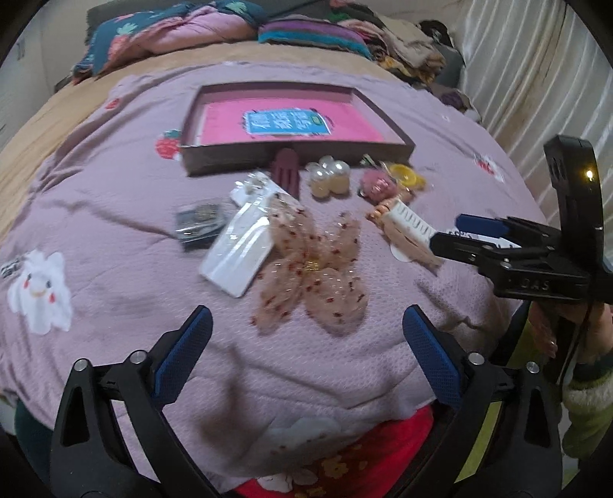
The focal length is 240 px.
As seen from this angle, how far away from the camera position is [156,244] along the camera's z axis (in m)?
0.180

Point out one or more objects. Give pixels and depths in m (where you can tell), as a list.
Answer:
- tray [295, 155]: 0.237 m
- white clip [412, 224]: 0.203 m
- quilt [115, 161]: 0.232 m
- bow [314, 268]: 0.173 m
- clear packet [240, 253]

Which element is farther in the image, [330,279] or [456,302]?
[456,302]

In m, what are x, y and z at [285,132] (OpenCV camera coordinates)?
(-0.029, -0.159, 0.309)

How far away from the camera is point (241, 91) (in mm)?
355

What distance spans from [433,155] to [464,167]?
7.9 cm

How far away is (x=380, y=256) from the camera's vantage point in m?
0.212

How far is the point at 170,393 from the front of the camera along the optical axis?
0.061 metres

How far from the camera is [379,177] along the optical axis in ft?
0.766

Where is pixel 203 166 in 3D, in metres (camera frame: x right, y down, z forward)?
(-0.113, -0.086, 0.233)

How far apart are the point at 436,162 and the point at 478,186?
0.094 meters

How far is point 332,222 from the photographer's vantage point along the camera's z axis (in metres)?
0.227

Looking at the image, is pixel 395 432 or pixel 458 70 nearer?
pixel 395 432

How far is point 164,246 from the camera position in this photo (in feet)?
0.591

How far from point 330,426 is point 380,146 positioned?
0.309m

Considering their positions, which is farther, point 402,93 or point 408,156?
point 402,93

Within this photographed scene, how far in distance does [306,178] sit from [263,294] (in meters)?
0.150

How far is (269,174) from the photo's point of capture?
25.0 cm
